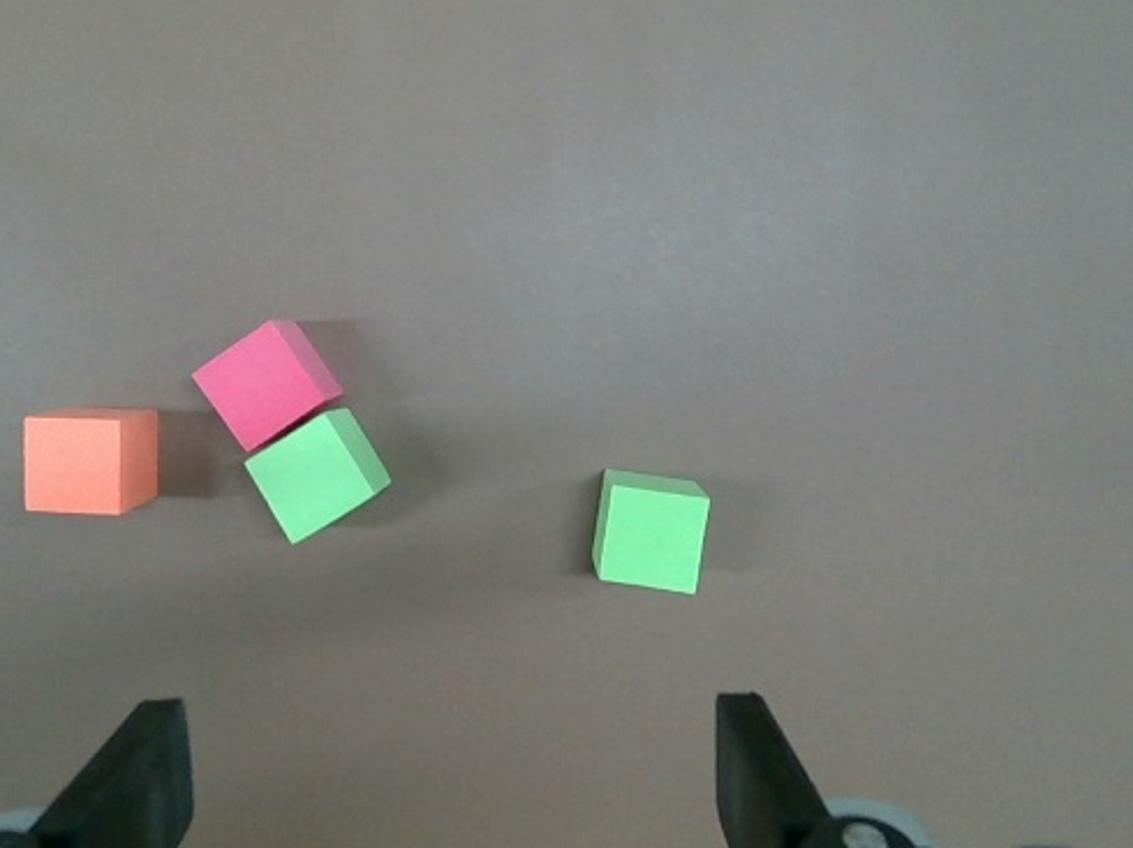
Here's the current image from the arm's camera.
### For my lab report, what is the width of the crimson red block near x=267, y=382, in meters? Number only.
0.070

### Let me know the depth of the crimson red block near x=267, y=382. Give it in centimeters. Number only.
53.9

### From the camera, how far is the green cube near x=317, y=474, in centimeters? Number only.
53.8

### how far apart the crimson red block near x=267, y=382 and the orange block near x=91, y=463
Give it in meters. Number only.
0.120

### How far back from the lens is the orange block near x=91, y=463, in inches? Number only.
21.4

